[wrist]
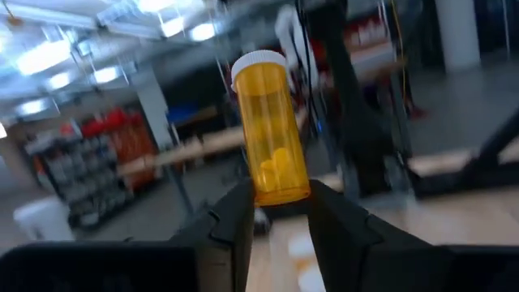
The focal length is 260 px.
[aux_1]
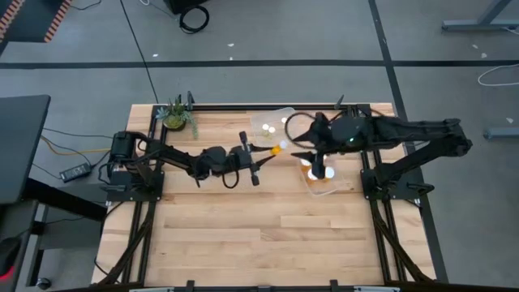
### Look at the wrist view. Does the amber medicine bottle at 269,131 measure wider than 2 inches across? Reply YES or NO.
NO.

